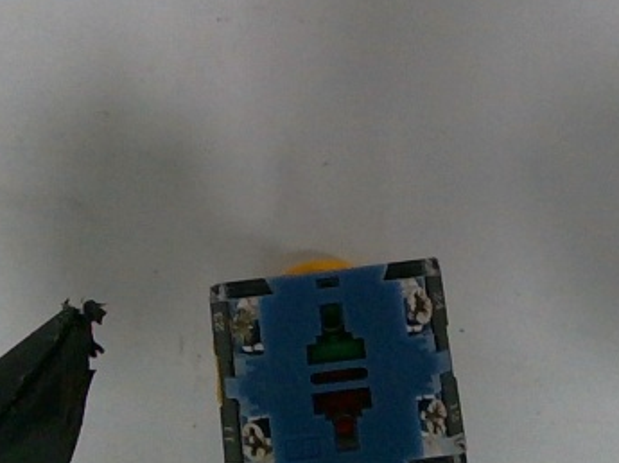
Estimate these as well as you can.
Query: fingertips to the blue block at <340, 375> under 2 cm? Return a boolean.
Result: True
